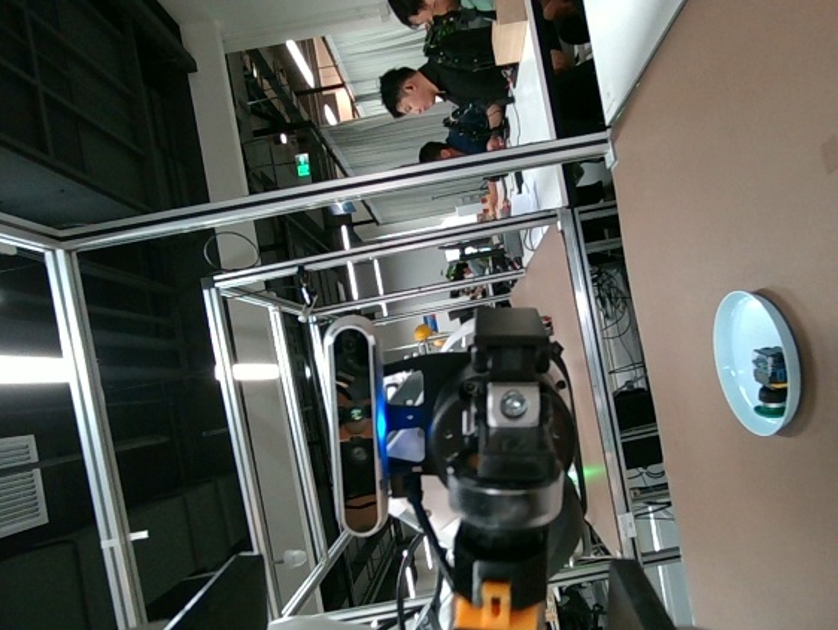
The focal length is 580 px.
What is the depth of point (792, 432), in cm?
69.2
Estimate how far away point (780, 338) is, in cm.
64.5
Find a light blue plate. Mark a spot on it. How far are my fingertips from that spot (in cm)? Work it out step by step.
Where the fingertips would meet: at (443, 571), depth ≈ 16.4 cm
Light blue plate: at (750, 324), depth ≈ 72.1 cm
Forward = object depth - fingertip depth = 72.1 - 16.4 = 55.7 cm
Right of the fingertips ≈ 34.9 cm
Down from the fingertips ≈ -10.5 cm
Straight-line distance = √(forward² + right² + down²) = √(55.7² + 34.9² + (-10.5)²) = 66.6 cm
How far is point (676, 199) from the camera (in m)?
0.904
